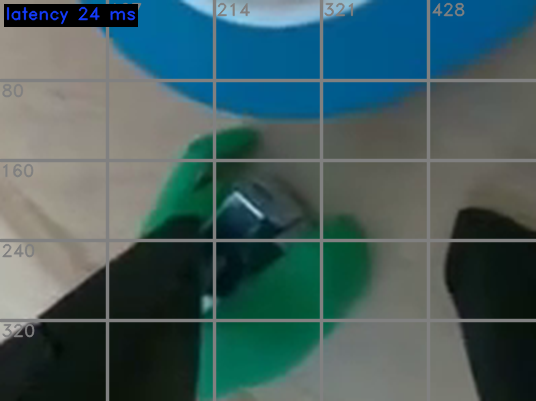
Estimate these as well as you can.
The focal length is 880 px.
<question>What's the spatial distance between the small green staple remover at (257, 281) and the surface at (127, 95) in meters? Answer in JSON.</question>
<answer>{"estimate_m": 0.031}</answer>
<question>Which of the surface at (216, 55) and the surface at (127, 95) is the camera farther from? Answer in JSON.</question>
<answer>{"estimate": "surface at (127, 95)"}</answer>
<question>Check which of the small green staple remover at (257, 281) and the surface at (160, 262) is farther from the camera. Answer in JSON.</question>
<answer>{"estimate": "small green staple remover at (257, 281)"}</answer>
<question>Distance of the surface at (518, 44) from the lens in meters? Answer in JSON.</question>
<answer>{"estimate_m": 0.099}</answer>
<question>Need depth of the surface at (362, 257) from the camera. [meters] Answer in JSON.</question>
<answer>{"estimate_m": 0.111}</answer>
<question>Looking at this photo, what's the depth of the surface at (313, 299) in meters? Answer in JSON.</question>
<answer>{"estimate_m": 0.108}</answer>
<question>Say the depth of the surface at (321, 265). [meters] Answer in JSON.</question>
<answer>{"estimate_m": 0.108}</answer>
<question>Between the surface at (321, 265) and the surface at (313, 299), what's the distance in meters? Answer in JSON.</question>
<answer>{"estimate_m": 0.004}</answer>
